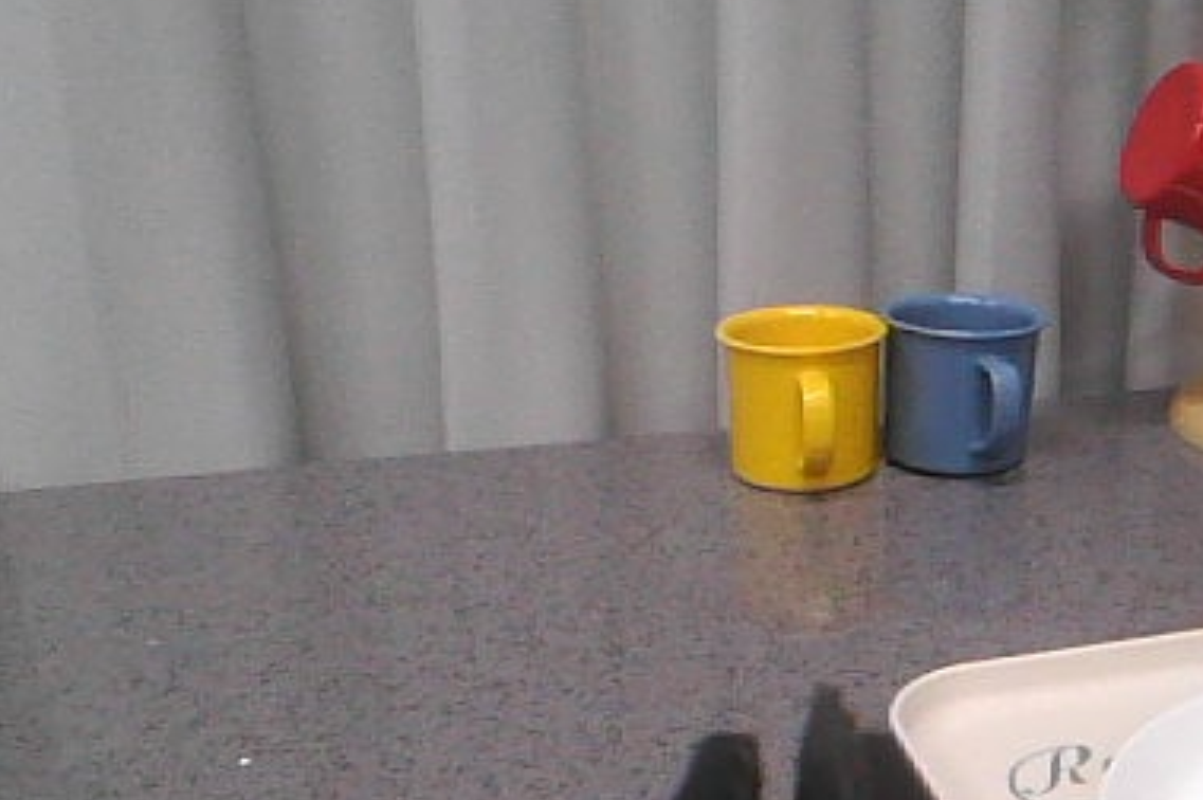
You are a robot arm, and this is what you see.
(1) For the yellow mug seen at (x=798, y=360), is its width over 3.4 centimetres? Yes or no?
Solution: yes
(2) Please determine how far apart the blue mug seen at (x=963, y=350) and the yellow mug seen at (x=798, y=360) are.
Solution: ~8 centimetres
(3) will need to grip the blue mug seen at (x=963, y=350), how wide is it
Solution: Close to 7 centimetres.
